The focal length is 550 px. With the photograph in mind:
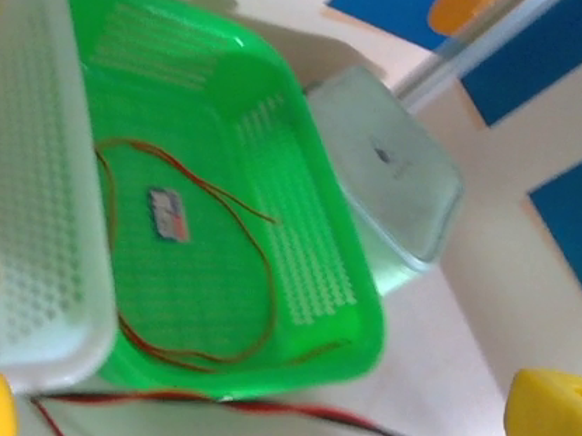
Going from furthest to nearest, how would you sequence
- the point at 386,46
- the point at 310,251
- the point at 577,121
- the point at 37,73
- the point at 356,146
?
1. the point at 386,46
2. the point at 577,121
3. the point at 356,146
4. the point at 310,251
5. the point at 37,73

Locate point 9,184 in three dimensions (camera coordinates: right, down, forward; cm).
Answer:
(-20.5, -2.4, 38.5)

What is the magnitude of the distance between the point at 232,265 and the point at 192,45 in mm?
229

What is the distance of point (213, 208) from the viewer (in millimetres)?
547

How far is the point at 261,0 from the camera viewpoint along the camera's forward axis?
2.080 ft

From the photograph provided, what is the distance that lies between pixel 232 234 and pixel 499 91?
1.637ft

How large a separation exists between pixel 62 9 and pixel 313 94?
301 mm

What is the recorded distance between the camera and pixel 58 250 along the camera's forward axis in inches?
13.18

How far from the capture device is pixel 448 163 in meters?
0.753

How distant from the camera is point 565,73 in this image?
2.485 ft

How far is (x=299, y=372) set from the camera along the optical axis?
15.40 inches

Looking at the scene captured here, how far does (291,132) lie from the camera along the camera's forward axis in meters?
0.568

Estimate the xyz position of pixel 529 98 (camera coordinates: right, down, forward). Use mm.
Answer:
(333, -168, 790)

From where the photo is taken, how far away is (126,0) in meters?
0.486

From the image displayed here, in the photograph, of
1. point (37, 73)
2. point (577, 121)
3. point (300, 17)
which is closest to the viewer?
point (37, 73)

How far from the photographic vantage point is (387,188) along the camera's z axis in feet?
2.060

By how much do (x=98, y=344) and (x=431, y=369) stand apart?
461 mm

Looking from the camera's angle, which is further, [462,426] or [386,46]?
[386,46]

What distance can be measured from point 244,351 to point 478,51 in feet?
1.948

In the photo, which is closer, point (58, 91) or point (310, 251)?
point (58, 91)

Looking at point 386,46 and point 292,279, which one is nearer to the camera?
point 292,279

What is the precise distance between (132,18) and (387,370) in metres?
0.444

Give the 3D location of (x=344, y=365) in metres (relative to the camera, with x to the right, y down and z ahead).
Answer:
(0.040, 0.112, 0.431)
